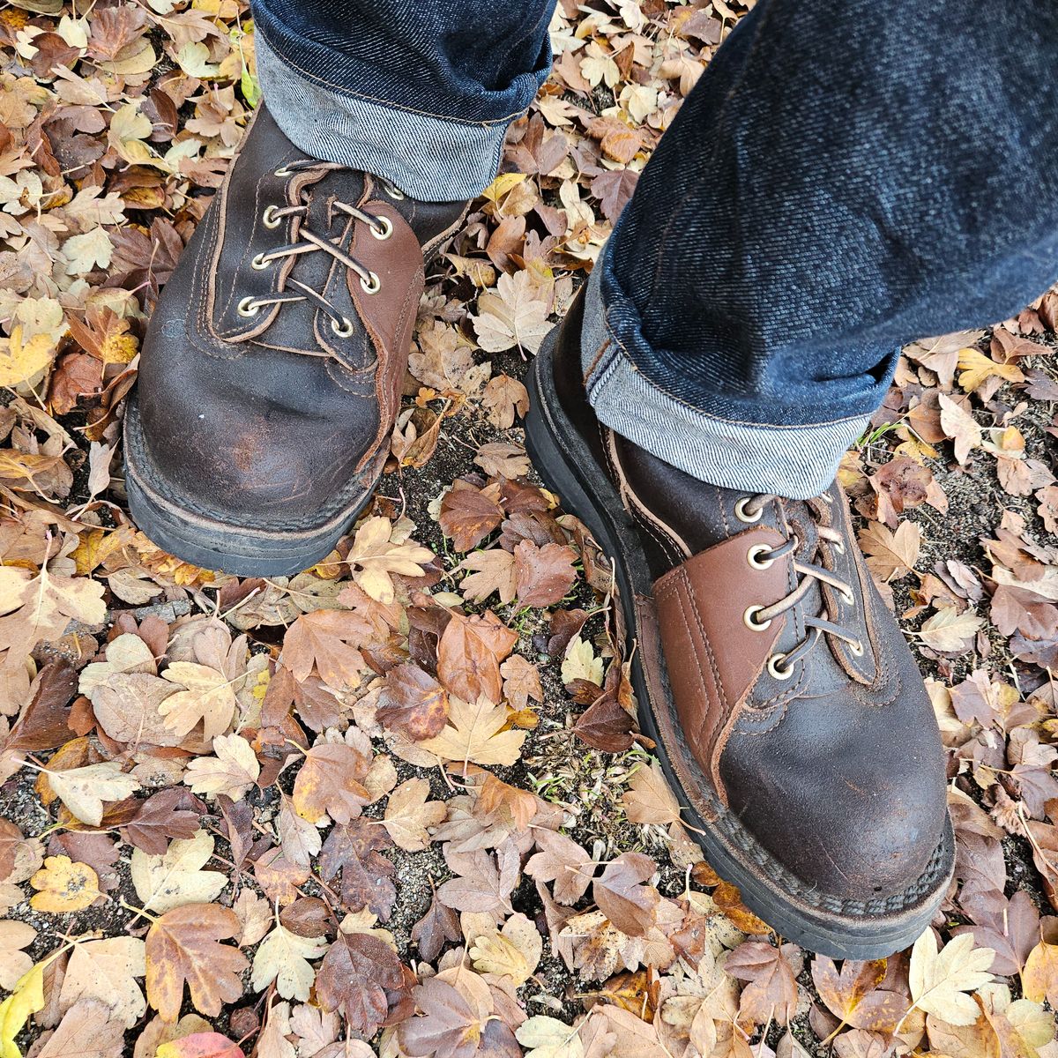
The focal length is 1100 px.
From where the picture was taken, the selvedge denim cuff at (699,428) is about 40.6 centimeters away.
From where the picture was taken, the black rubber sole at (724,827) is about 44.3 centimeters away.
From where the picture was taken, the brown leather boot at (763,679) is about 42.5 centimeters away.
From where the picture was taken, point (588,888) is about 44.9 centimeters away.
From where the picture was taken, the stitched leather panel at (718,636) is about 43.2 centimeters away.
